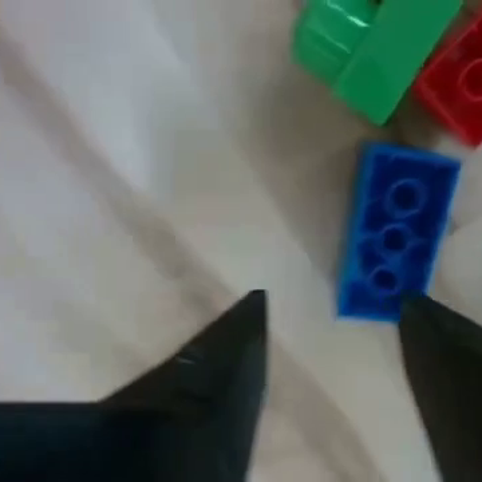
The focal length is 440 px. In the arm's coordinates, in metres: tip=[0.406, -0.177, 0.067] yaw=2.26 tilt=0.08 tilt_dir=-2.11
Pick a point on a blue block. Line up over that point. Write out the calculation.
Blue block: pixel (395, 251)
Spot straight below the gripper: (331, 233)
Offset right in the image ~ 0.022 m
Offset up in the image ~ -0.001 m
Image right, in the arm's axes = (cos(yaw), sin(yaw)) = (cos(2.26), sin(2.26)) = (-0.636, 0.772)
Image up, in the arm's axes = (-sin(yaw), cos(yaw)) = (-0.772, -0.636)
Move = offset right * image right + offset up * image up = 0.022 * (-0.636, 0.772) + (-0.001) * (-0.772, -0.636) = (-0.013, 0.018) m
New position = tip + move = (0.406, -0.177) + (-0.013, 0.018) = (0.393, -0.159) m
Length of the move = sqrt((-0.013)**2 + 0.018**2) = 0.022 m
Lined up to begin with (within 0.02 m)? 0.022 >= 0.02, so no
